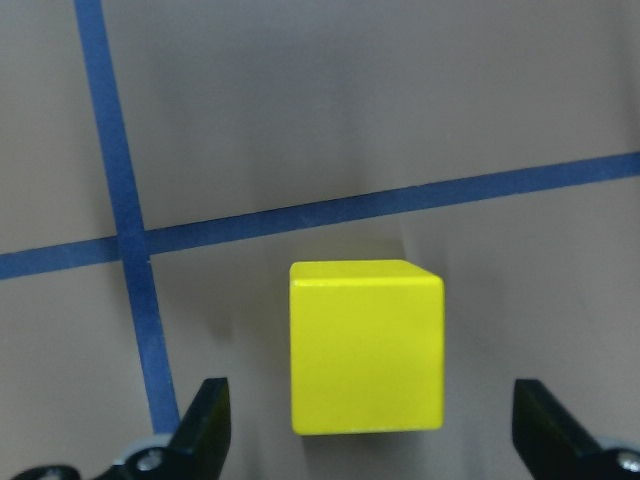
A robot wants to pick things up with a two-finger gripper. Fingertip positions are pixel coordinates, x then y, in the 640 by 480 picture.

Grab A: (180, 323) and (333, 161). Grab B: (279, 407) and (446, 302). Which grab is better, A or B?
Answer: B

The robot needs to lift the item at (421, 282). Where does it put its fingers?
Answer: [[260, 334], [447, 328]]

